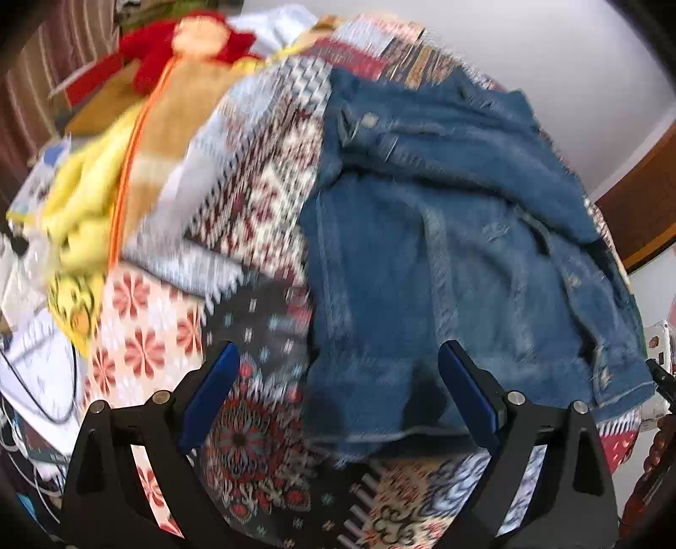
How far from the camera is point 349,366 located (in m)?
0.131

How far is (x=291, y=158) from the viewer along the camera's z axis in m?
0.259

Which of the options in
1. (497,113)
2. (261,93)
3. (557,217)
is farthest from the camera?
(497,113)

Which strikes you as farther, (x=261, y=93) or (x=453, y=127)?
(x=453, y=127)

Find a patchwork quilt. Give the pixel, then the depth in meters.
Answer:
(254, 202), 0.228 meters

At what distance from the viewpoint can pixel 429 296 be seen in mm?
156

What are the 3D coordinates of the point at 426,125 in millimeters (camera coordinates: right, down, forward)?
(103, -174, 260)

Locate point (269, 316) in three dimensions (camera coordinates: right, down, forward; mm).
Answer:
(-50, 31, 178)

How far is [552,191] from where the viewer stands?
0.268 m

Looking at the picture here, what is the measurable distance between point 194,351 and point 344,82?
357 millimetres

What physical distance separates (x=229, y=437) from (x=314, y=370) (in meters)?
0.073

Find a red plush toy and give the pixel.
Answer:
(190, 47)

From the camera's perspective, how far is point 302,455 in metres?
0.123

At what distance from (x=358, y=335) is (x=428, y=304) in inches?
1.86

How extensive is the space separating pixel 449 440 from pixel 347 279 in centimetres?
11.7

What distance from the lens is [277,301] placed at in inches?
7.35

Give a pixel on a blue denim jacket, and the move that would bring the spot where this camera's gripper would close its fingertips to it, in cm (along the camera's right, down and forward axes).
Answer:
(443, 253), offset (7.3, -4.8, 4.0)

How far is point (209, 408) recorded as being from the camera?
0.247ft

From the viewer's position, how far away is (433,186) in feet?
0.790

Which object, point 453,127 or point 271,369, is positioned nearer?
point 271,369
